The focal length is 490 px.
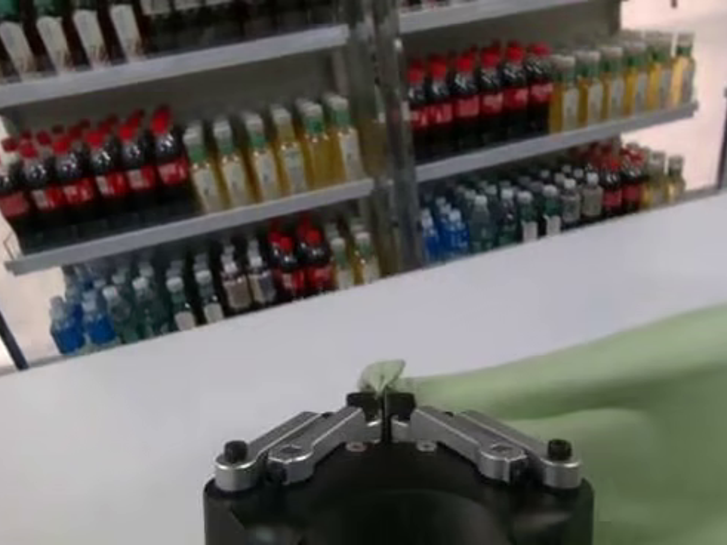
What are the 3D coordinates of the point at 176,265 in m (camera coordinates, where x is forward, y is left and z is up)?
(1.307, 0.505, 0.018)

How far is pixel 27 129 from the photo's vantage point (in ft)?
4.261

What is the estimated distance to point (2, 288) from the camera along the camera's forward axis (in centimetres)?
157.5

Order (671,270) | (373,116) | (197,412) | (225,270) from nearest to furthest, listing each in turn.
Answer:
(197,412)
(671,270)
(373,116)
(225,270)

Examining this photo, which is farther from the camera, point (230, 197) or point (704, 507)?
point (230, 197)

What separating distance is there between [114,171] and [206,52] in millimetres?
337

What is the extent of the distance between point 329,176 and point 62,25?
652mm

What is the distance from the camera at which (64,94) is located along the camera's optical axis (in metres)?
1.016

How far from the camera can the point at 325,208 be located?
4.728ft

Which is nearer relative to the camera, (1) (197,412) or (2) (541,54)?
(1) (197,412)

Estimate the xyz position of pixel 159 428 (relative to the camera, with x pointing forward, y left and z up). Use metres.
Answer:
(0.396, 0.169, -0.129)

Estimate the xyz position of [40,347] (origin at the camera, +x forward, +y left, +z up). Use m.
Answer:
(1.671, 1.135, -0.262)

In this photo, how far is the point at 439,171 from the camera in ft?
4.197

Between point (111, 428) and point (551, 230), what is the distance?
1.300 meters

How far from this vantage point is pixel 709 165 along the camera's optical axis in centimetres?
222.4

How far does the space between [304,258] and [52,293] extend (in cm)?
94.0

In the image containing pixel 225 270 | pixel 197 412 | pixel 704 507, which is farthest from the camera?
pixel 225 270

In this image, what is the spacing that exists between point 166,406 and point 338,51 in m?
1.181

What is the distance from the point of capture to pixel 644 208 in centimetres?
149.2

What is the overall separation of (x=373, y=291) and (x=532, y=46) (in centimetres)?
106.6

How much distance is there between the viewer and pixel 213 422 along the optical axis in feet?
1.291

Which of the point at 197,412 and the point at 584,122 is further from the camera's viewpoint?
the point at 584,122

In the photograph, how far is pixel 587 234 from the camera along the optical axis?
596 millimetres
